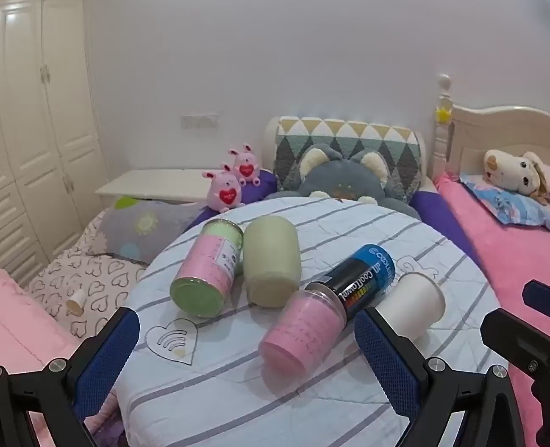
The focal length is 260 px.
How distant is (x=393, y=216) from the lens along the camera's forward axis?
509 mm

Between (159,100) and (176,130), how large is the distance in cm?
23.2

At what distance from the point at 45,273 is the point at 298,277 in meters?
1.363

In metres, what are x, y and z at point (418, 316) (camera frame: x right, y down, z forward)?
(0.150, 0.093, 0.228)

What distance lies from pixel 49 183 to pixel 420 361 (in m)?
1.992

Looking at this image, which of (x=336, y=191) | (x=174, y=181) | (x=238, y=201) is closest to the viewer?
(x=238, y=201)

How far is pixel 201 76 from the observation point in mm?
1253

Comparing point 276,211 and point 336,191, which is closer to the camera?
point 276,211

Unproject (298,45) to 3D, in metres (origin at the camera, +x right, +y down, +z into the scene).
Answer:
(0.138, -0.870, 1.062)

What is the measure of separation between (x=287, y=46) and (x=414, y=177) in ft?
2.794

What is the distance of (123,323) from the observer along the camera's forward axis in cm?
8.7

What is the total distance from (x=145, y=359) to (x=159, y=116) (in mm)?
1579

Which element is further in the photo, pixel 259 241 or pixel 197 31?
pixel 197 31

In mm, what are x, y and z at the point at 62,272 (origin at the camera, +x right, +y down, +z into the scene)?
(-1039, 237, 957)

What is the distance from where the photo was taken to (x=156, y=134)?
1.505m

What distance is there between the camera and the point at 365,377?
8.74 inches

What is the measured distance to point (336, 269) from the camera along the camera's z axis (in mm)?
288

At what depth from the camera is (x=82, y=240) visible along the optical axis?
1.195m

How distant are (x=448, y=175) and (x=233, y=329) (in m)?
1.295

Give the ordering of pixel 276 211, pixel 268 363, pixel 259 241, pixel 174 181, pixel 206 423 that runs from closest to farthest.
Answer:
pixel 206 423 → pixel 268 363 → pixel 259 241 → pixel 276 211 → pixel 174 181

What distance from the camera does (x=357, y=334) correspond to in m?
0.108

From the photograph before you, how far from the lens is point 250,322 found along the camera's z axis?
0.289 m
